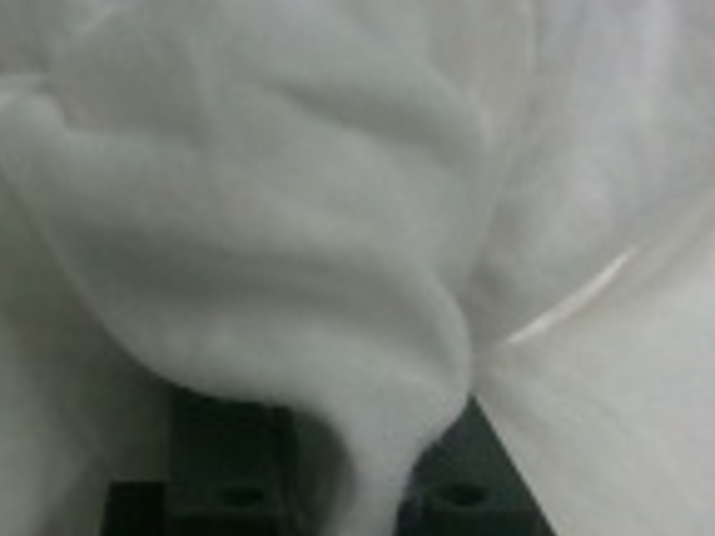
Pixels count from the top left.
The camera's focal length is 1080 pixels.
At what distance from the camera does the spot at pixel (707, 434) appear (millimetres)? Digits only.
150
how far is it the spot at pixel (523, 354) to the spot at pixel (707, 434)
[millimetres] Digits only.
30
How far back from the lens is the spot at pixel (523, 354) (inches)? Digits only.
5.5
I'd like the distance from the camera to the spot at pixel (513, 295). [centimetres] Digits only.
12.8
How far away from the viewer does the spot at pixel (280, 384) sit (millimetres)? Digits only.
92
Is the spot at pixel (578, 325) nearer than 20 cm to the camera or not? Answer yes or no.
Yes
